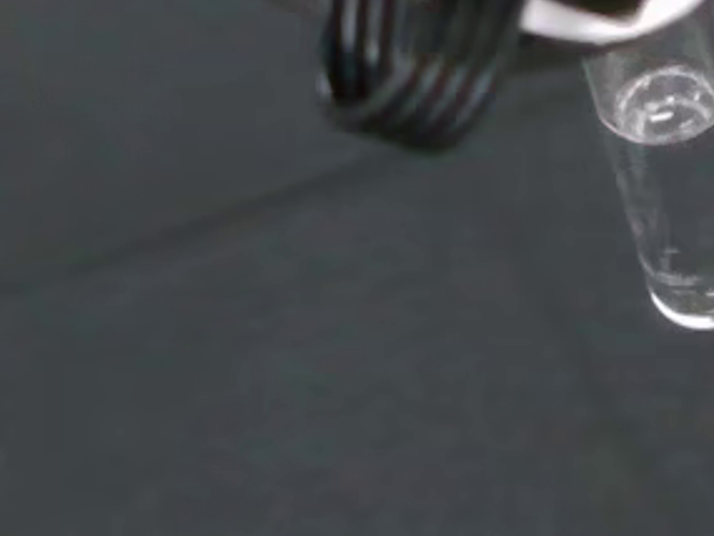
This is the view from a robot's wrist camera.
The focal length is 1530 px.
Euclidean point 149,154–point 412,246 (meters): 0.109
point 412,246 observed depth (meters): 0.500
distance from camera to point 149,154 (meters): 0.548
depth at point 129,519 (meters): 0.443
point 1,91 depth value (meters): 0.583
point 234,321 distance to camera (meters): 0.489
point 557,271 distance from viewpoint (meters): 0.484
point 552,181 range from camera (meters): 0.511
